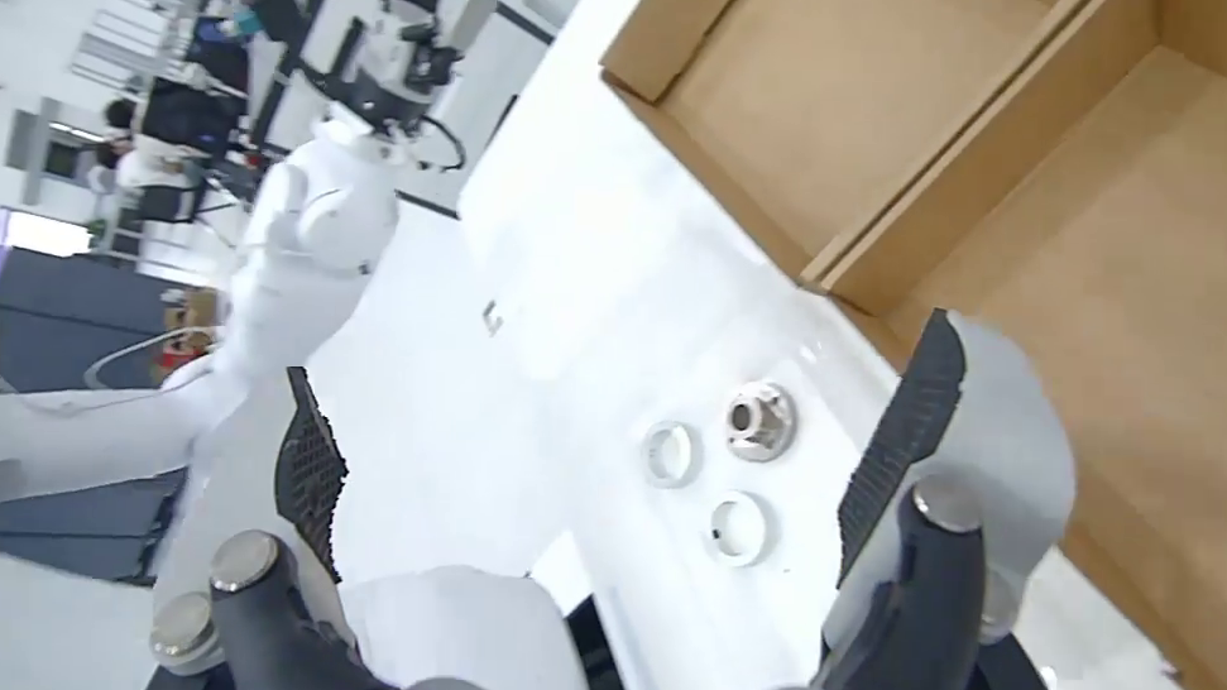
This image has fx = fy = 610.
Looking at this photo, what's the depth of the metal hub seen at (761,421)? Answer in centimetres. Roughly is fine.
40 centimetres
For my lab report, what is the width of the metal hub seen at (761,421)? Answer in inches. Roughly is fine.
2 inches
